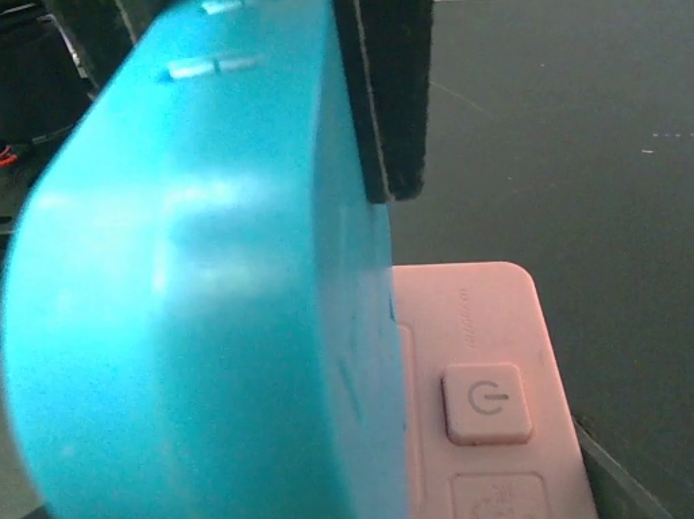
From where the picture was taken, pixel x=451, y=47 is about 41 cm away.
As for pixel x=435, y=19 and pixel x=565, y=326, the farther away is pixel x=435, y=19.
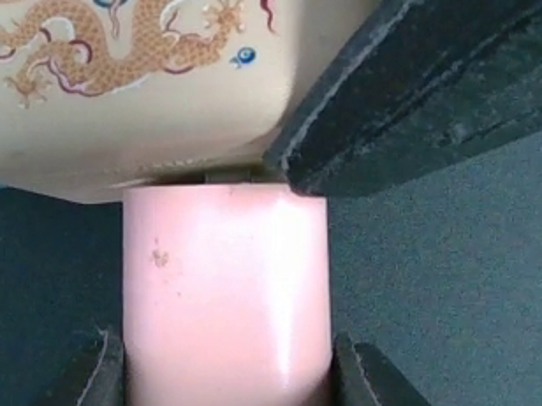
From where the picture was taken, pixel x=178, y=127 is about 7 cm away.
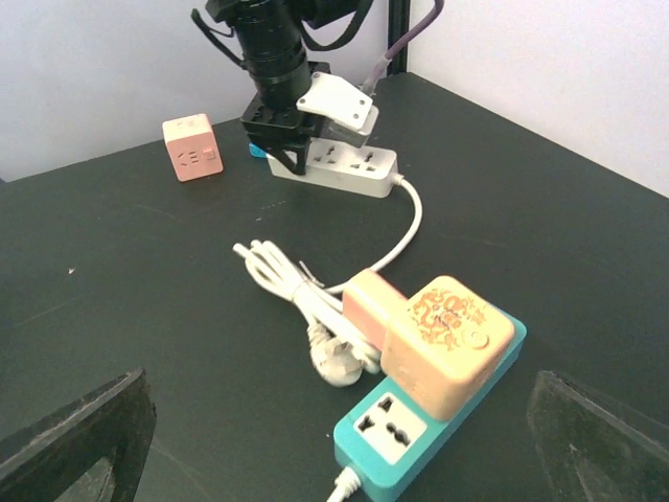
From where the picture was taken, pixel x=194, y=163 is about 52 cm away.
